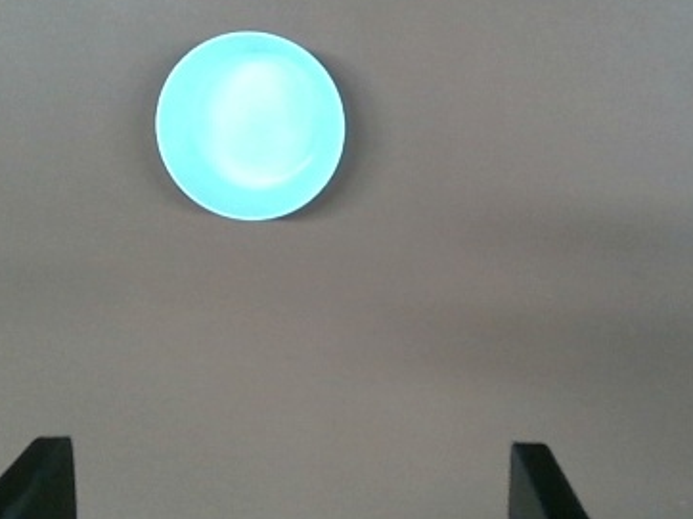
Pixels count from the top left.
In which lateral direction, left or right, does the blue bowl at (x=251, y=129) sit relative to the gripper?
left
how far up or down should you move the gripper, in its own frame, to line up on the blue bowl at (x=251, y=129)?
6.0 centimetres up
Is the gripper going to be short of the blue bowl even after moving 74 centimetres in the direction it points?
no
